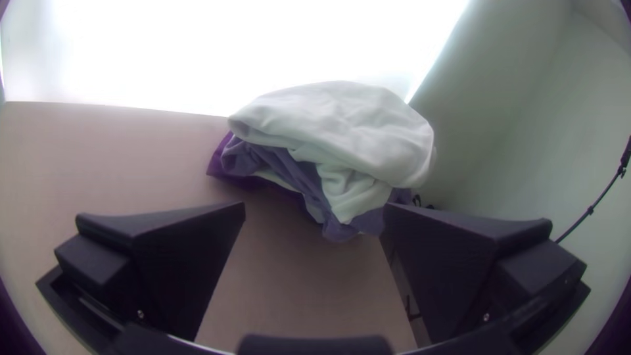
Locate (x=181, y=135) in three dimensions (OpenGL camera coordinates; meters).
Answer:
(-0.268, 0.031, -0.390)

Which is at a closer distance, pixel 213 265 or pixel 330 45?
pixel 213 265

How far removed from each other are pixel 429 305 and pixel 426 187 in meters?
1.386

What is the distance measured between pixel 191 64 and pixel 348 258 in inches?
24.48

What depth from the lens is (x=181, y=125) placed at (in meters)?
0.407

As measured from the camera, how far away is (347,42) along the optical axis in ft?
1.935

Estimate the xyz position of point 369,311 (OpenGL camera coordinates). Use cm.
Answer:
(8.1, -24.5, -27.2)

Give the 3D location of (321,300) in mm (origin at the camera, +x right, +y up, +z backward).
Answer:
(7, -211, -269)

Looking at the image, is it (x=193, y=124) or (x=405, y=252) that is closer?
(x=405, y=252)

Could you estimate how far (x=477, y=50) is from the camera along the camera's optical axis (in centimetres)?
64.4

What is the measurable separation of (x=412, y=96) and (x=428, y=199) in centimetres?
94.9

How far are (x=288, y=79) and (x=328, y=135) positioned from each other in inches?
17.81

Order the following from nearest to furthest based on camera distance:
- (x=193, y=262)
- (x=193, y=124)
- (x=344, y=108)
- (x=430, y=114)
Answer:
(x=193, y=262), (x=344, y=108), (x=193, y=124), (x=430, y=114)

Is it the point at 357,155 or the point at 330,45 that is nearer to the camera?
the point at 357,155

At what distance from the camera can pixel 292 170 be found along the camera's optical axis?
0.270 meters

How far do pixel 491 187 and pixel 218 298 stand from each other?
1601 mm

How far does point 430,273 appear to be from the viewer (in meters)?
0.064

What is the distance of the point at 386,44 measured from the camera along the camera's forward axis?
0.606 meters

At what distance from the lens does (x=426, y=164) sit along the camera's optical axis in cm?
25.7

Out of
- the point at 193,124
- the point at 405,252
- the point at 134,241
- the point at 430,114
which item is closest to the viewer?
the point at 134,241

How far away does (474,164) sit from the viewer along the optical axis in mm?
1230

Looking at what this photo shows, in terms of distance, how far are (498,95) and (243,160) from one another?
3.863ft

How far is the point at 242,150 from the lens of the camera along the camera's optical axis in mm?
278
